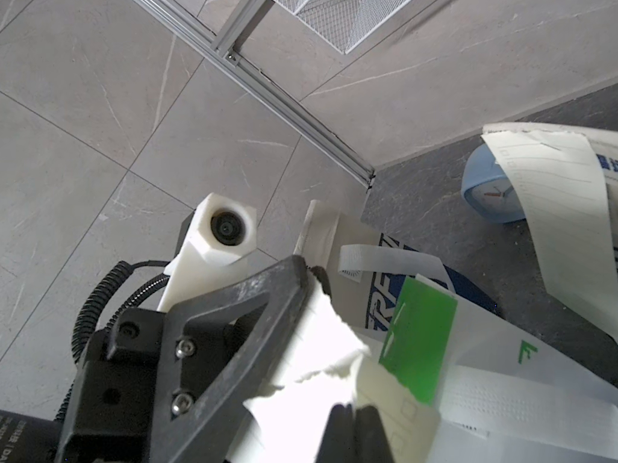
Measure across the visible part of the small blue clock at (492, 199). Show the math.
True size: about 9.7 cm
Edge pixels: (468, 160), (507, 222)
Size in pixels = sqrt((507 - 468)^2 + (222 - 160)^2) = 73 px
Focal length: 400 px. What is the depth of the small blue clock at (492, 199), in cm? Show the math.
Depth = focal length * true size / size in pixels = 400 * 9.7 / 73 = 53.2 cm
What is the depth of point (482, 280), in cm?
54.9
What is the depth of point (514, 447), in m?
0.222
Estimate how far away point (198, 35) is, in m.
0.794
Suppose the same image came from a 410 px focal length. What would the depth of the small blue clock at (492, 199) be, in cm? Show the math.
Depth = focal length * true size / size in pixels = 410 * 9.7 / 73 = 54.5 cm
